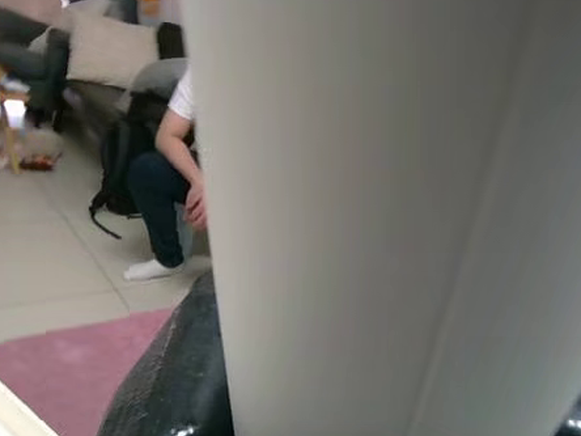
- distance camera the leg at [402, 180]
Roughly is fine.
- Depth: 5 cm.
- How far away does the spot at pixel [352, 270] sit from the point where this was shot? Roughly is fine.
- Its depth is about 5 cm.
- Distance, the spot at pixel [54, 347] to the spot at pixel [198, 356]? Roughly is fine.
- It comes to 44 cm.
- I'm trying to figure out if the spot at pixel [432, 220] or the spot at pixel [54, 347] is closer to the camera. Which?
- The spot at pixel [432, 220], by the look of it.
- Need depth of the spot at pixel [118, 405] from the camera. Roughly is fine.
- It's 6 cm away.
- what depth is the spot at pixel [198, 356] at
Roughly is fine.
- 6 cm or so.
